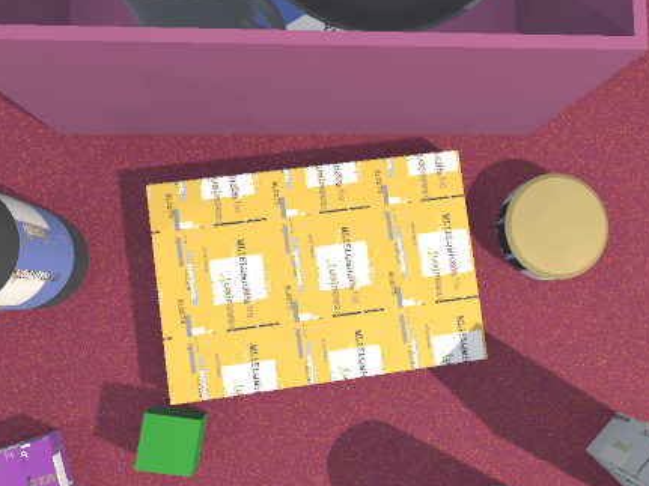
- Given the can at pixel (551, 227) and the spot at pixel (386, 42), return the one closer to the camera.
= spot at pixel (386, 42)
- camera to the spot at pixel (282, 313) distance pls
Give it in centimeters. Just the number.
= 58
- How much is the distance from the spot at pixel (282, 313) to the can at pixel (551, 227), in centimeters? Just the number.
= 22
